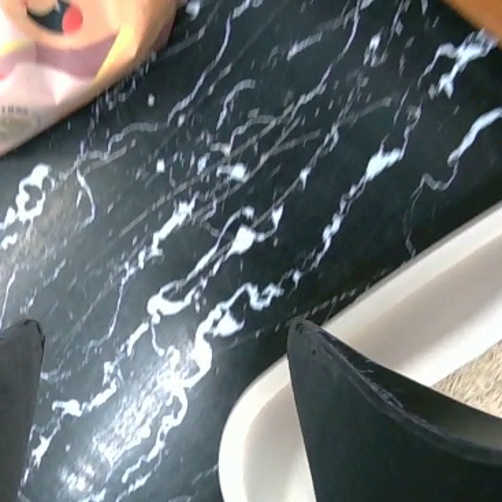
Which side edge of the image, left or right, would the litter box at [434, 315] reach if pushed sideways along the longest route out?
(A) left (B) right
Answer: (A)
Which way should the wrist camera pan, right or left, to bring the bag at [6, 28] to the middle of the image?
(A) right (B) left
Answer: (B)
